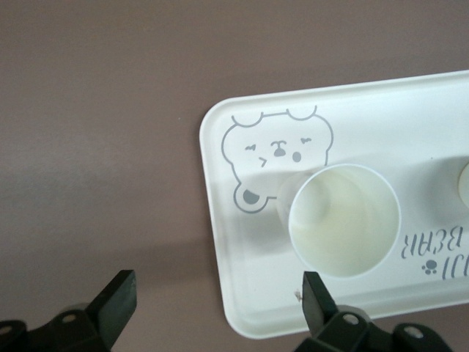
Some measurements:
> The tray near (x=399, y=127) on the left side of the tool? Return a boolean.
false
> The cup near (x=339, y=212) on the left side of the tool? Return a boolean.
false
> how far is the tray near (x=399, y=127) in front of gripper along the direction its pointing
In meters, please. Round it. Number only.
0.11
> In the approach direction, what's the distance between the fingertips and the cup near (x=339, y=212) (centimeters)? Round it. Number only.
11
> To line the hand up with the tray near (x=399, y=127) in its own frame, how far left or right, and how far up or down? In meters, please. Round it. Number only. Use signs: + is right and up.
(0.16, 0.10)
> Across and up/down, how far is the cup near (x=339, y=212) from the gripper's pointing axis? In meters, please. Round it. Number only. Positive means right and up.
(0.11, 0.02)
